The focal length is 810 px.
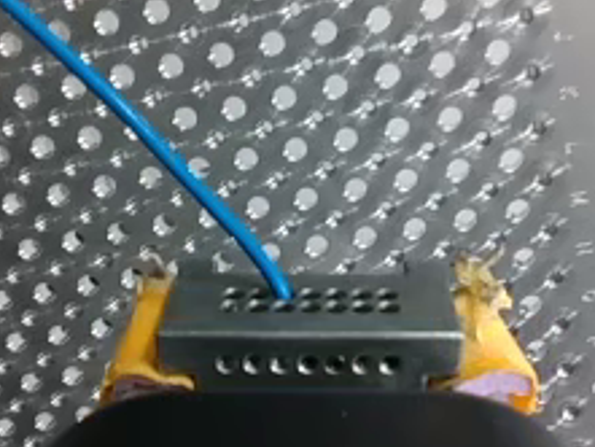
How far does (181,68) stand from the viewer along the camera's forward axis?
344mm

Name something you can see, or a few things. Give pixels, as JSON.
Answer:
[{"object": "blue cable", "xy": [149, 135]}, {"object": "grey connector block", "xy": [305, 319]}]

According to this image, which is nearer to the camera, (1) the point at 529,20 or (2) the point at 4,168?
(1) the point at 529,20

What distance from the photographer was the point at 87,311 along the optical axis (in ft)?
1.25

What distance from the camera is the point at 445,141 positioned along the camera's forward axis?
0.34m

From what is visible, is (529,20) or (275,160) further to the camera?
(275,160)

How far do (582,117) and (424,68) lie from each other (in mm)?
67

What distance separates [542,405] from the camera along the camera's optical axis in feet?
1.21

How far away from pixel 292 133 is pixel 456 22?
80 mm

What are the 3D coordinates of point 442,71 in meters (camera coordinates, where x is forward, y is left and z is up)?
(0.332, -0.059, 0.061)

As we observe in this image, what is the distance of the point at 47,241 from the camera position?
0.37 m

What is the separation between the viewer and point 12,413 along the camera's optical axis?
402 millimetres

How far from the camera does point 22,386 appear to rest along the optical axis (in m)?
0.40

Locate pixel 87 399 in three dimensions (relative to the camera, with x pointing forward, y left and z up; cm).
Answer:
(39.4, 10.3, -8.6)

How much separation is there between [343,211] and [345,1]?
0.283 feet

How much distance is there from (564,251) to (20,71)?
24.5 centimetres

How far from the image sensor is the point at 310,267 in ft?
1.19

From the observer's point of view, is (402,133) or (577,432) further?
(577,432)
